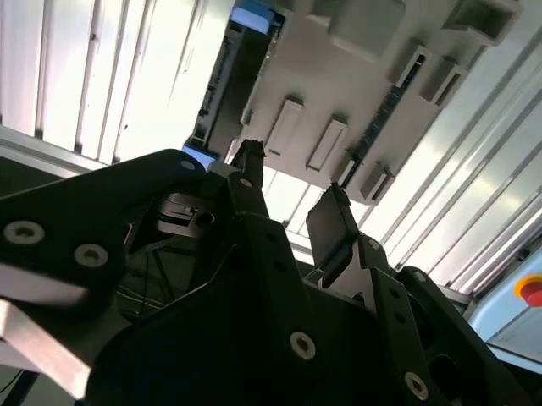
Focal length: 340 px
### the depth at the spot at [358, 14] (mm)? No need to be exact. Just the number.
157

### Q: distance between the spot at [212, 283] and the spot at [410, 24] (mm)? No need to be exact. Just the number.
293

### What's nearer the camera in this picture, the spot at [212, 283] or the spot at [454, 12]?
spot at [212, 283]

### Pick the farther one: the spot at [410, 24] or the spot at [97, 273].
spot at [410, 24]

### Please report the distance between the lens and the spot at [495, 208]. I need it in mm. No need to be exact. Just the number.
379

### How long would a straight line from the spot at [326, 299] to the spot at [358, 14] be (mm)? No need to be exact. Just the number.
136

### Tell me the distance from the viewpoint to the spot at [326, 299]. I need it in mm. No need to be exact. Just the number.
87

